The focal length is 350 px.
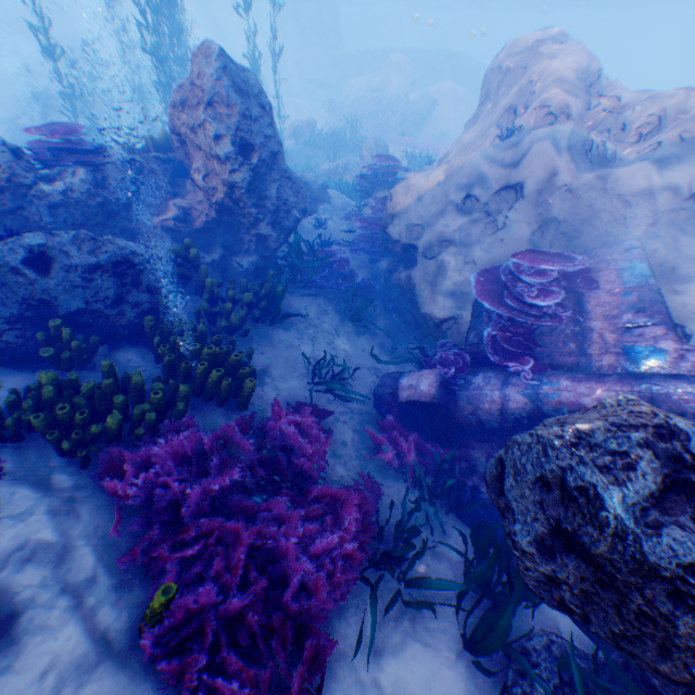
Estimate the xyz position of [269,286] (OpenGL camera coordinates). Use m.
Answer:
(-1.60, 1.26, -7.15)

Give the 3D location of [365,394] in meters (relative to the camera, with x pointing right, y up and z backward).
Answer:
(0.33, -0.88, -6.48)

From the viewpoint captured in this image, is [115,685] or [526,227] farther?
[526,227]

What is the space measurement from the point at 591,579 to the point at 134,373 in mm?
5084

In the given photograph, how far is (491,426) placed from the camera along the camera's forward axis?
525cm

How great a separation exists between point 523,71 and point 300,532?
1282 cm

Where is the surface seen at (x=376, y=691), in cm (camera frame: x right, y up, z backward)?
(25, -302, -305)

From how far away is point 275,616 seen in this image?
2.85 metres

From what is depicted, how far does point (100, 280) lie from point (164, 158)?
4892 mm

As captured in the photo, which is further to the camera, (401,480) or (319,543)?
(401,480)

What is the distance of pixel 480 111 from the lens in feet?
39.5

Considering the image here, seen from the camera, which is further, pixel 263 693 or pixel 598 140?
pixel 598 140

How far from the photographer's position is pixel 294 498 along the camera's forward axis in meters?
4.22

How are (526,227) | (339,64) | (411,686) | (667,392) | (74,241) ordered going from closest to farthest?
1. (411,686)
2. (667,392)
3. (74,241)
4. (526,227)
5. (339,64)

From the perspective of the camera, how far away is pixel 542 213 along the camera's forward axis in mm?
6820

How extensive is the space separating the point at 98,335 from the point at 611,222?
8713 mm

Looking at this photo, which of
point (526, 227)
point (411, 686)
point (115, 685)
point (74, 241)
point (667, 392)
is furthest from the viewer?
point (526, 227)

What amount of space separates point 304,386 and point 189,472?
287 centimetres

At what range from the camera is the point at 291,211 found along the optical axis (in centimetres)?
804

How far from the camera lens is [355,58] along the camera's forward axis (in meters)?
39.3

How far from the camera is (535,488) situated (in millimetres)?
2713

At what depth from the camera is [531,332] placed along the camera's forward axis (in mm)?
5410

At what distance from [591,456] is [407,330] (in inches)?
279
